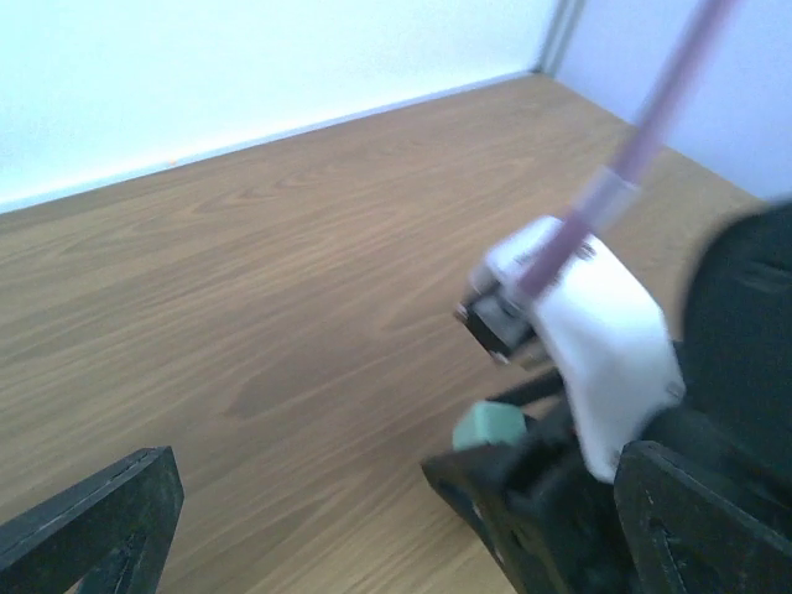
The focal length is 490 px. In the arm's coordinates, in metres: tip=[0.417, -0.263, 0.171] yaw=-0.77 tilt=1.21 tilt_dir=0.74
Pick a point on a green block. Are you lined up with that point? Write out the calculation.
Green block: at (489, 427)
Spot straight below the gripper: below the image
Error right in the image ≈ 0.060 m
Error up in the image ≈ 0.071 m
Image right, in the arm's axes = (cos(yaw), sin(yaw)) = (cos(-0.77), sin(-0.77)) = (0.718, -0.696)
Image up, in the arm's axes = (-sin(yaw), cos(yaw)) = (0.696, 0.718)
Move = error right × image right + error up × image up = 0.060 × (0.718, -0.696) + 0.071 × (0.696, 0.718) = (0.092, 0.009) m
Goal = tip + move = (0.417, -0.263) + (0.092, 0.009) = (0.509, -0.254) m
Length of the move = √(0.092² + 0.009²) = 0.092 m
Lined up (within 0.02 m)? 0.092 ≥ 0.02, so no
